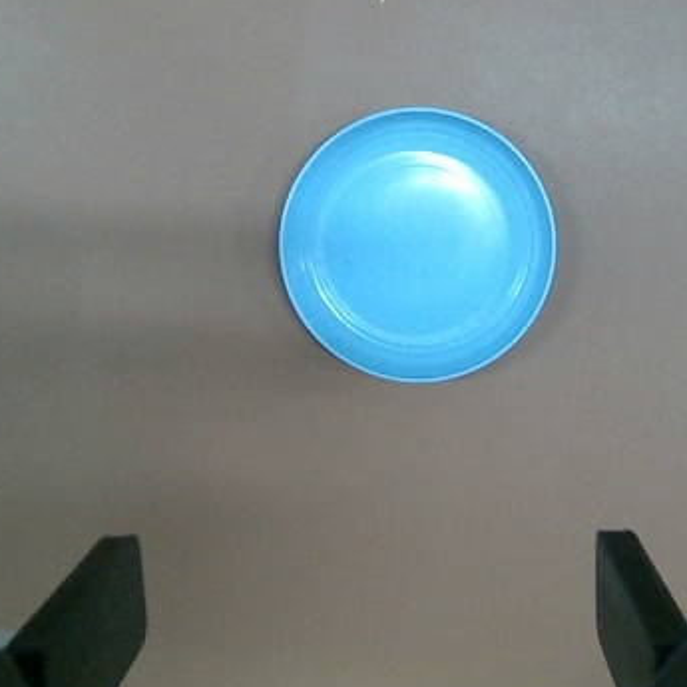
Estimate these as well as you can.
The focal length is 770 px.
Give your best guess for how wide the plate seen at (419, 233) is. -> About 198 mm
